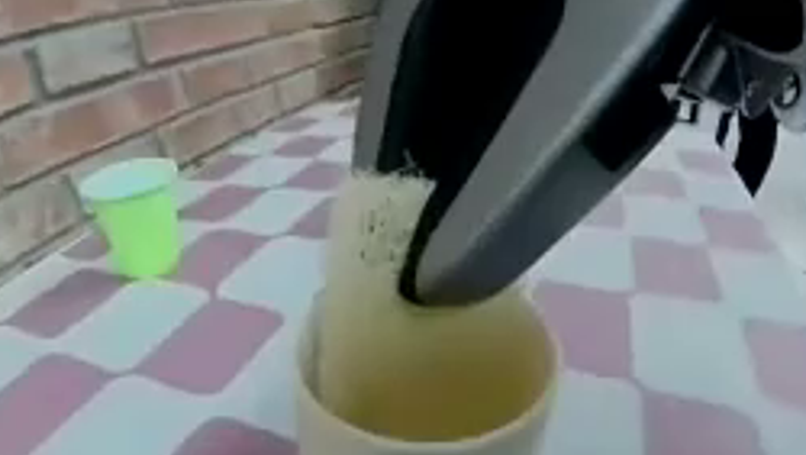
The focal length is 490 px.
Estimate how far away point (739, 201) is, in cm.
41.4
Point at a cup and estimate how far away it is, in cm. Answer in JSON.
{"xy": [127, 198], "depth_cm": 32.2}
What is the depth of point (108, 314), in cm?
33.1
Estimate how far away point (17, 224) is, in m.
0.383
